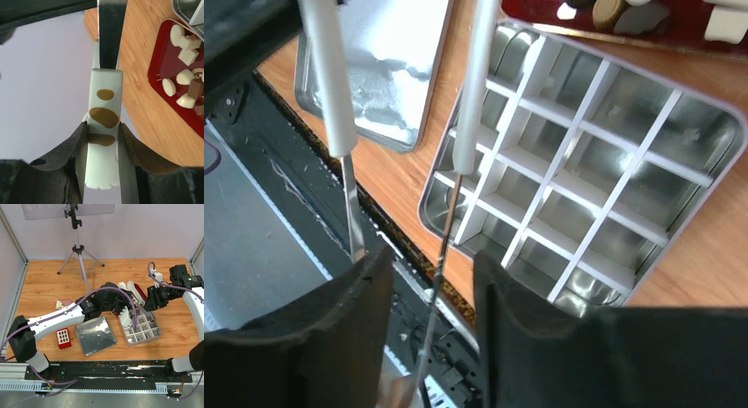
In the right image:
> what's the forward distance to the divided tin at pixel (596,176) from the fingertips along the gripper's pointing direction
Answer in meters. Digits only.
0.131
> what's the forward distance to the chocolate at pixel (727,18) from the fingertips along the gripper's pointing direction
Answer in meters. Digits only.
0.141
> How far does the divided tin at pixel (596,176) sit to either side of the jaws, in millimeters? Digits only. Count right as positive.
+125
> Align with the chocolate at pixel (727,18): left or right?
right
